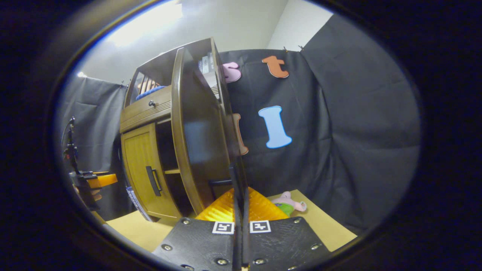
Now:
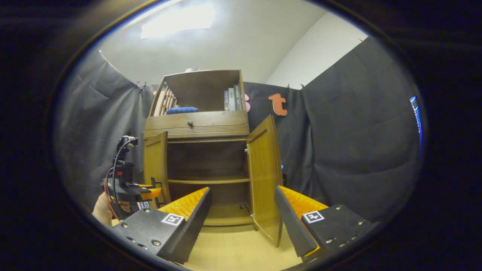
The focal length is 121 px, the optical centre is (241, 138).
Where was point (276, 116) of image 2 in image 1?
[274, 78]
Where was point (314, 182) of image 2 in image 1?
[334, 158]
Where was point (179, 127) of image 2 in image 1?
[144, 110]
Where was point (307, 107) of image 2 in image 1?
[311, 67]
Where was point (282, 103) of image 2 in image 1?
[280, 65]
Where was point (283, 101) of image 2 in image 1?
[280, 62]
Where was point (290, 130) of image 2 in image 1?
[295, 94]
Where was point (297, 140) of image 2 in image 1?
[306, 105]
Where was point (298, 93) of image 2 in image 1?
[298, 55]
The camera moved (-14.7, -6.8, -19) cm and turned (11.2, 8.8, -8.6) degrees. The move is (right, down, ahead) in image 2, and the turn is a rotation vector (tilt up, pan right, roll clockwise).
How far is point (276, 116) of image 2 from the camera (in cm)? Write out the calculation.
In image 1: (274, 78)
Lens distortion: too large to triangulate
Depth ≈ 109.8 cm
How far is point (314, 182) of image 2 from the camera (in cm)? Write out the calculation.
In image 1: (334, 158)
Lens distortion: too large to triangulate
Depth ≈ 91.7 cm
